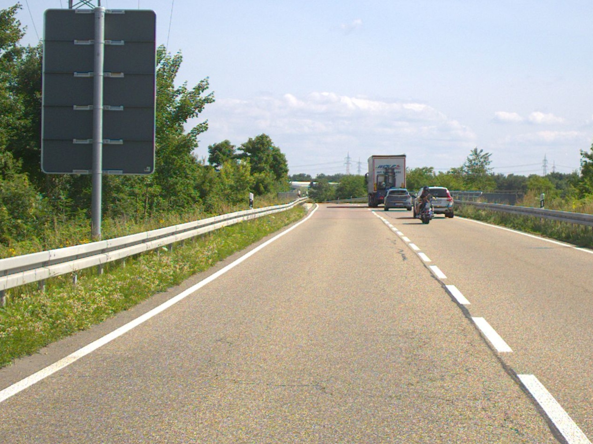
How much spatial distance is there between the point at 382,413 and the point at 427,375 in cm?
237

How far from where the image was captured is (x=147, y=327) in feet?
56.0

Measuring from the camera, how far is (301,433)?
32.2 feet

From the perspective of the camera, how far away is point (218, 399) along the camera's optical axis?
37.3 ft

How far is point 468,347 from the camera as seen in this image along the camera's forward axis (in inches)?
601

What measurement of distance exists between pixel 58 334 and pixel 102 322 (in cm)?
188

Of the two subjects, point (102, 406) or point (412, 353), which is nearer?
point (102, 406)

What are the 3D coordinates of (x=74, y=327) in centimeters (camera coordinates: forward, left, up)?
(1527, 211, -100)

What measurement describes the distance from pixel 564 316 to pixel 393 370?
19.3ft

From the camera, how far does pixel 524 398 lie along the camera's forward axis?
11.6 m

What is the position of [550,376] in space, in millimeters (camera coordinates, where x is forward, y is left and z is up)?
(12878, -2044, -1236)

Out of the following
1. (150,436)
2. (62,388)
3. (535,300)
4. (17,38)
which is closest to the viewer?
(150,436)

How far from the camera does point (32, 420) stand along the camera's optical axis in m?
10.3

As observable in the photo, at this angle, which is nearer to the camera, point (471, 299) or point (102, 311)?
point (102, 311)

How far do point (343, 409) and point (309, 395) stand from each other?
861 millimetres

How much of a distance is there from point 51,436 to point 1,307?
197 inches

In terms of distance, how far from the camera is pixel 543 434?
981 cm

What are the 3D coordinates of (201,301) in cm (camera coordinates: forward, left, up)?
(2101, 124, -104)

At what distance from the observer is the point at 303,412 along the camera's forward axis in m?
10.8

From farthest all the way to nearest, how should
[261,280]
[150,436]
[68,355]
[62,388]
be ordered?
[261,280]
[68,355]
[62,388]
[150,436]

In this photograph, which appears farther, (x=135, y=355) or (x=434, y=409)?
(x=135, y=355)

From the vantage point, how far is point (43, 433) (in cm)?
980

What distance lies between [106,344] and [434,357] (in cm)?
322
